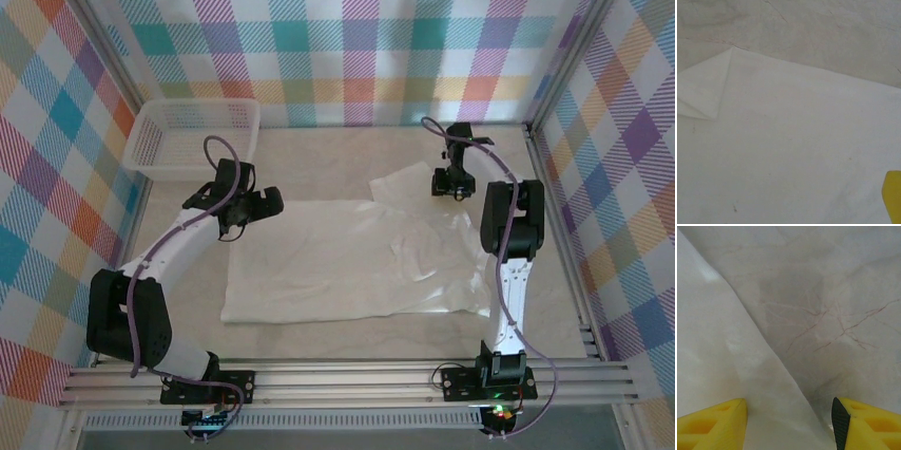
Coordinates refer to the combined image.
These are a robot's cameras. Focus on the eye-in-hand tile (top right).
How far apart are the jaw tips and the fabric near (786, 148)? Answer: 0.133 m
